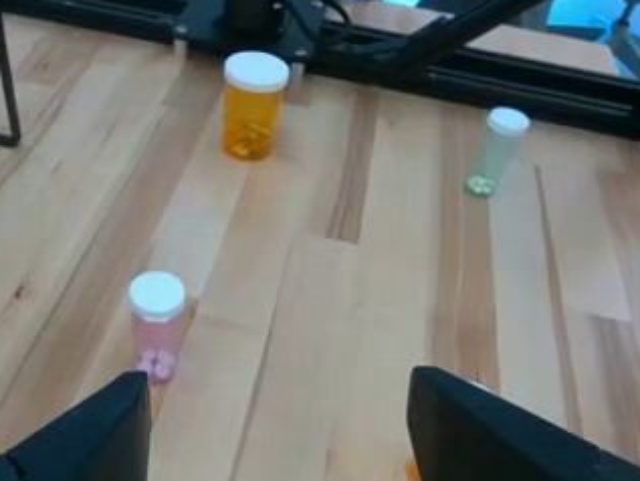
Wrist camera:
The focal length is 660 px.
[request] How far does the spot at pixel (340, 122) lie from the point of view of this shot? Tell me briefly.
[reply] In camera coordinates, the spot at pixel (340, 122) has a depth of 559 mm.
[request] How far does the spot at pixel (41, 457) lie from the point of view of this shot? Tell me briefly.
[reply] In camera coordinates, the spot at pixel (41, 457) has a depth of 68 mm.
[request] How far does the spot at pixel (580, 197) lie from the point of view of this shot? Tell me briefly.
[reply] In camera coordinates, the spot at pixel (580, 197) has a depth of 539 mm.
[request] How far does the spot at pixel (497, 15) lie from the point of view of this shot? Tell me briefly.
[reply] In camera coordinates, the spot at pixel (497, 15) has a depth of 560 mm.
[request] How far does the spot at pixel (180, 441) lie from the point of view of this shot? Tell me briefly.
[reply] In camera coordinates, the spot at pixel (180, 441) has a depth of 314 mm.
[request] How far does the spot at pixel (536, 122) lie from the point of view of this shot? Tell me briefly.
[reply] In camera coordinates, the spot at pixel (536, 122) has a depth of 614 mm.
